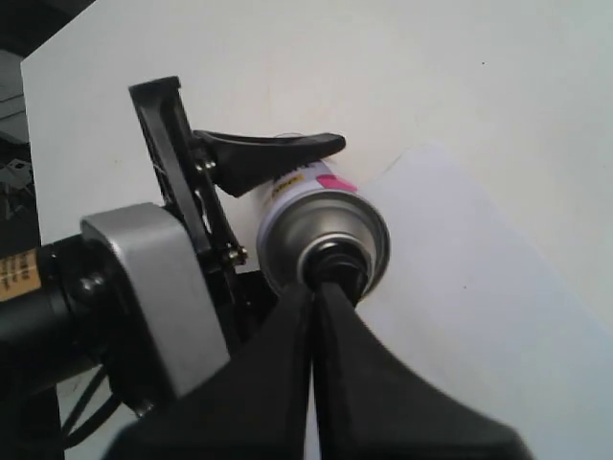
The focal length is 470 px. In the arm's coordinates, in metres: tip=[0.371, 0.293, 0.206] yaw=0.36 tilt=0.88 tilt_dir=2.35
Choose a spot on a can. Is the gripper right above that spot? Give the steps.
Can: pixel (316, 213)
Spot straight below the gripper: (456, 395)
Error right in the image ≈ -0.036 m
Error up in the image ≈ 0.078 m
Image right, in the arm's axes = (cos(yaw), sin(yaw)) = (cos(0.36), sin(0.36)) = (0.936, 0.352)
Image up, in the arm's axes = (-sin(yaw), cos(yaw)) = (-0.352, 0.936)
Move = error right × image right + error up × image up = -0.036 × (0.936, 0.352) + 0.078 × (-0.352, 0.936) = (-0.061, 0.060) m
Goal = tip + move = (0.371, 0.293) + (-0.061, 0.060) = (0.310, 0.353) m
Length of the move = √((-0.061)² + 0.060²) = 0.086 m
Lined up (within 0.02 m)? 0.086 ≥ 0.02, so no
